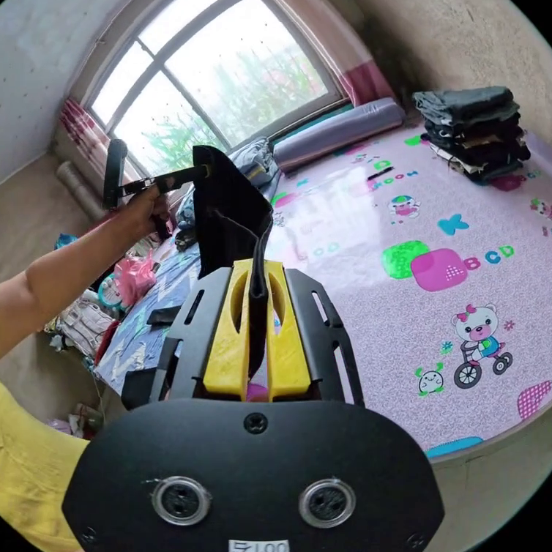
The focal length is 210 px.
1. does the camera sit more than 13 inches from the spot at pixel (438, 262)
Yep
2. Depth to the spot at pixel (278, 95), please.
56.2 inches
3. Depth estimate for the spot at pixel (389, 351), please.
14.8 inches
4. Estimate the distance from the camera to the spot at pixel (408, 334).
14.8 inches
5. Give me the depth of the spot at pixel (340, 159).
44.8 inches
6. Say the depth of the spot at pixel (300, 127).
59.4 inches
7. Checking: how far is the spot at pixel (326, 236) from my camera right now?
28.6 inches
